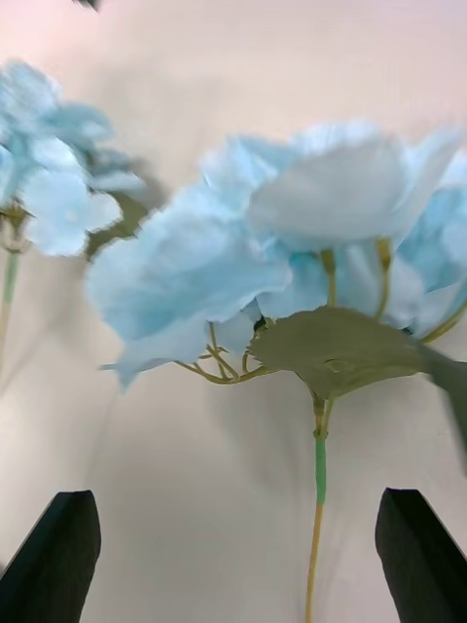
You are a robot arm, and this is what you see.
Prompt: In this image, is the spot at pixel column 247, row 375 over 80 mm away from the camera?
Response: yes

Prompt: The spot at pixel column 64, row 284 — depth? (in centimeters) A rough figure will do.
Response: Looks like 29 cm.

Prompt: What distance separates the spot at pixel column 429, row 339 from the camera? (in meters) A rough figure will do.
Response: I'd say 0.16 m.

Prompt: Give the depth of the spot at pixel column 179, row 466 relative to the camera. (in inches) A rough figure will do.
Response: It's roughly 9 in from the lens.

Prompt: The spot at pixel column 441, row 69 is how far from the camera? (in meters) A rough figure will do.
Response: That's 0.16 m.

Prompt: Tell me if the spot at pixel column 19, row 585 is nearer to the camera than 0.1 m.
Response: yes

